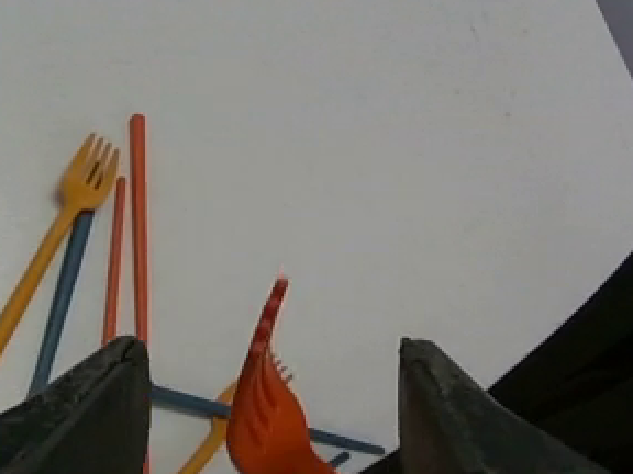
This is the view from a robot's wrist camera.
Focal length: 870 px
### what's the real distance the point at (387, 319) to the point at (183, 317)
~138mm

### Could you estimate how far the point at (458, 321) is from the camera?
~555mm

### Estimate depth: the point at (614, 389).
~163mm

